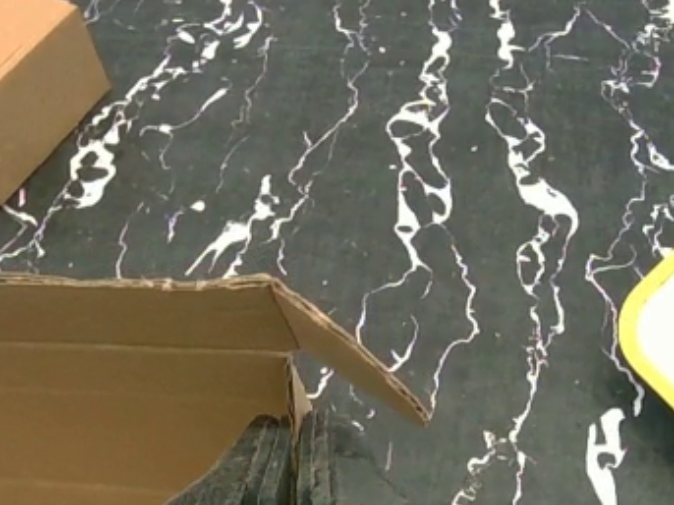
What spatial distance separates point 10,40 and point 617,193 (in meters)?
0.287

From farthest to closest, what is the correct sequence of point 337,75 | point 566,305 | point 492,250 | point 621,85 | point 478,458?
point 337,75 → point 621,85 → point 492,250 → point 566,305 → point 478,458

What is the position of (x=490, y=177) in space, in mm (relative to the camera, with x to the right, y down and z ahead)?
(70, -33, 357)

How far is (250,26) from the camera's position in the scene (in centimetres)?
44.3

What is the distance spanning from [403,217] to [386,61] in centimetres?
10.5

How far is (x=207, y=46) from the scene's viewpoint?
0.437 m

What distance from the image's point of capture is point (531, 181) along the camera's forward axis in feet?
1.161

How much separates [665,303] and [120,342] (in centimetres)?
18.7

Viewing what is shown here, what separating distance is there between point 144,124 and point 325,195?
10.9cm

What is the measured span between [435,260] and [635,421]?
10.5 centimetres

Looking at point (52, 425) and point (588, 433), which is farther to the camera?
point (588, 433)

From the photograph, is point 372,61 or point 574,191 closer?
point 574,191

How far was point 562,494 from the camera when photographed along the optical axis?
10.44 inches

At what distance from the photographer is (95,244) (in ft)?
1.176

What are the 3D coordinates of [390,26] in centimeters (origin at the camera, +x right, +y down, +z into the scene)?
(2.8, -12.0, 43.0)

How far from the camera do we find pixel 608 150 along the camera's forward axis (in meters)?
0.360

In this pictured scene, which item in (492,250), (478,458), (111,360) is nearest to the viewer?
(111,360)

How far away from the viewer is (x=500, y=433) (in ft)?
0.924

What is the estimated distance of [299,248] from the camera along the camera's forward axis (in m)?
0.344

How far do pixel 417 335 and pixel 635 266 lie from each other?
96mm

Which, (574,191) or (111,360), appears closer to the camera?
(111,360)

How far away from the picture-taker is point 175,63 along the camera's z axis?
43.1cm

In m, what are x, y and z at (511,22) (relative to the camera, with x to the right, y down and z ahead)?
(0.092, -0.120, 0.421)
